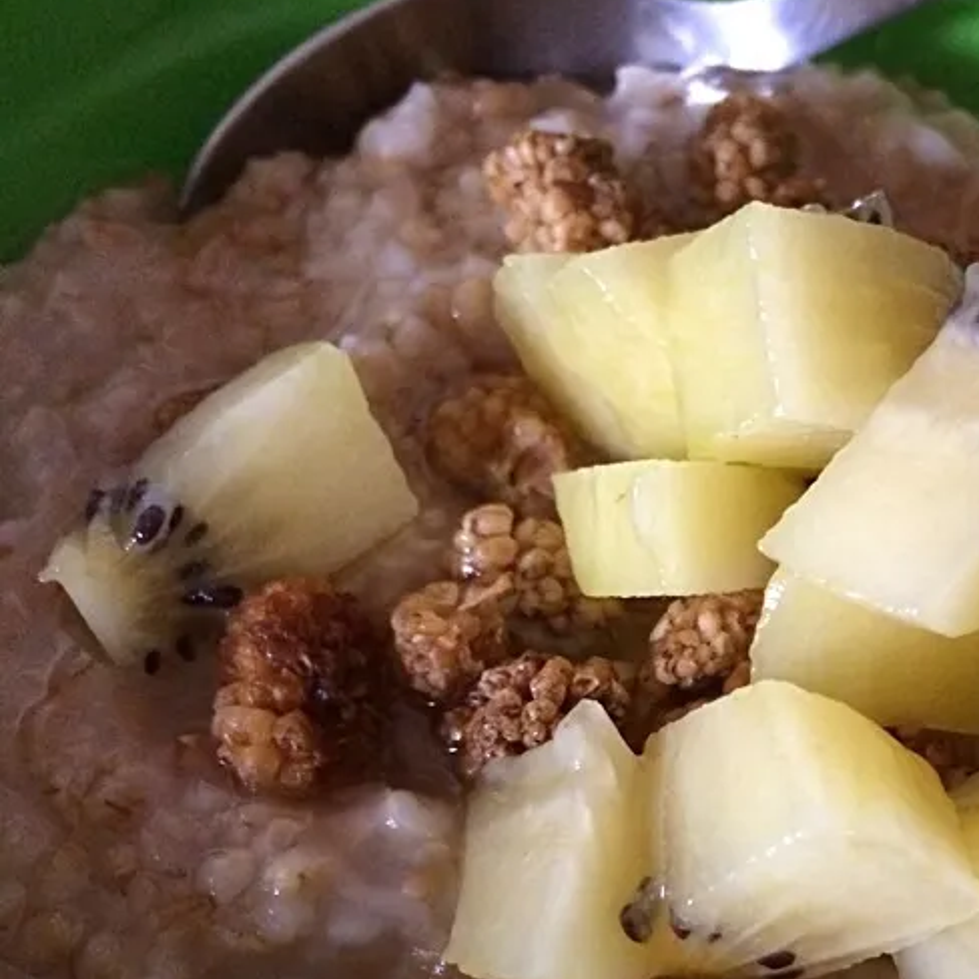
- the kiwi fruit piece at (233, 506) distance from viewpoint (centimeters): 19
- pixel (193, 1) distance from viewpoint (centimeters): 22
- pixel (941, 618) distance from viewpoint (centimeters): 17
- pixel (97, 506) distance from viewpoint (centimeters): 19
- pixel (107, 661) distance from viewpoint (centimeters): 19
